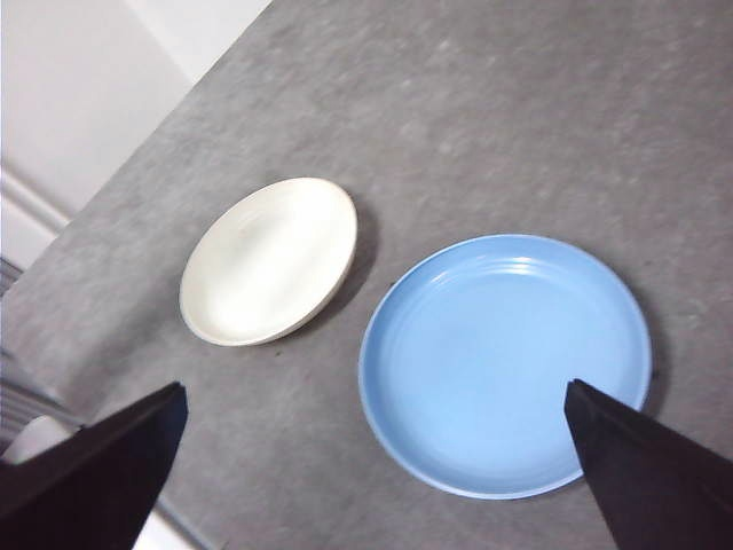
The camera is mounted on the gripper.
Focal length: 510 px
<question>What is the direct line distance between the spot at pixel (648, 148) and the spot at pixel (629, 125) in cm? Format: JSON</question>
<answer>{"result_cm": 3.4}</answer>
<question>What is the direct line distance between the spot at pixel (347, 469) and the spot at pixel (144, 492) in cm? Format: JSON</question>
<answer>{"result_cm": 29.7}</answer>
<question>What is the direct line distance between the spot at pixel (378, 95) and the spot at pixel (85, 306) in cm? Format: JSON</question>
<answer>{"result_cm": 43.9}</answer>
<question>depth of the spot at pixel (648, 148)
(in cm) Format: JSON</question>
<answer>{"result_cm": 43.5}</answer>
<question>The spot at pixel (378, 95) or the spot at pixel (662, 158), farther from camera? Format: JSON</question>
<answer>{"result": "spot at pixel (378, 95)"}</answer>
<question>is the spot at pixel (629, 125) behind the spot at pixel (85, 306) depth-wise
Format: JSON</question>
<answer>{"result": false}</answer>
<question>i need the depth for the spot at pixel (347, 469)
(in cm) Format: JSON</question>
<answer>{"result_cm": 38.3}</answer>
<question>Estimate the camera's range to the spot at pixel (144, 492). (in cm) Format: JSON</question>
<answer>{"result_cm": 10.5}</answer>
